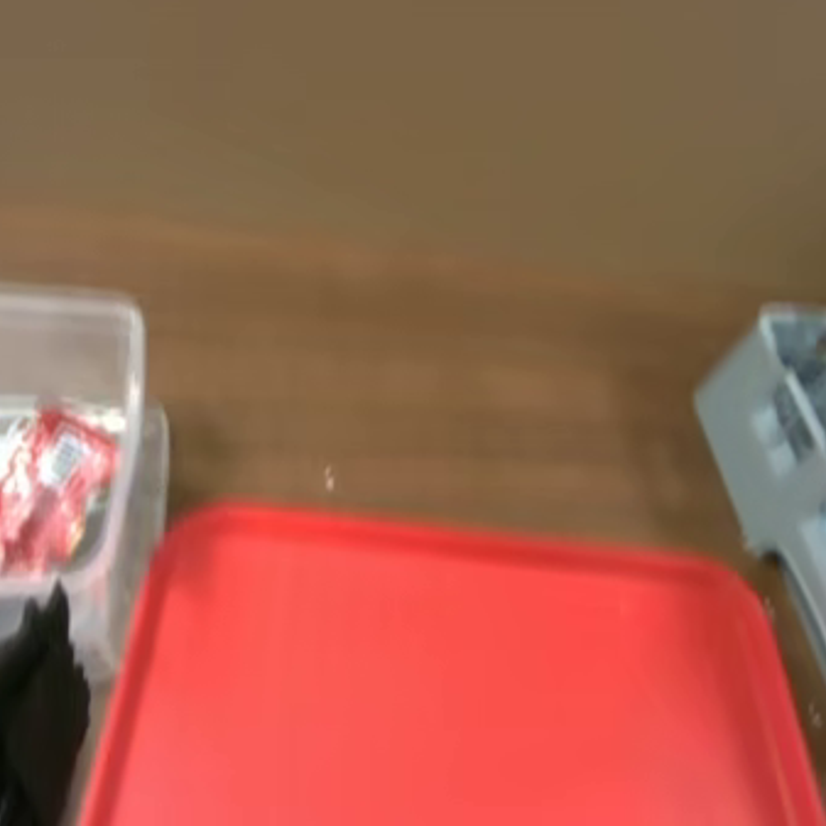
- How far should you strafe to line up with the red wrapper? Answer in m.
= 0.242 left
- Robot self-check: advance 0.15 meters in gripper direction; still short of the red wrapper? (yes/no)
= Yes
